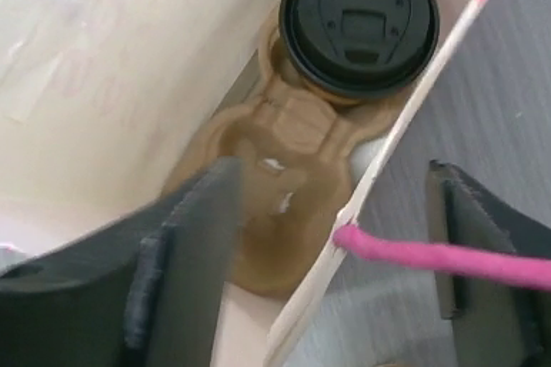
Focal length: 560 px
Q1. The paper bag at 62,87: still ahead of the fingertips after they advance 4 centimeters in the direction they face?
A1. yes

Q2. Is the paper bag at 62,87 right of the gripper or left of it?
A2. left

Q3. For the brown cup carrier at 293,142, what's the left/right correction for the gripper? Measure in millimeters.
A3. left 31

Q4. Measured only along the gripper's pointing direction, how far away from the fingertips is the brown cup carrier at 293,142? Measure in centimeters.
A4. 13.0

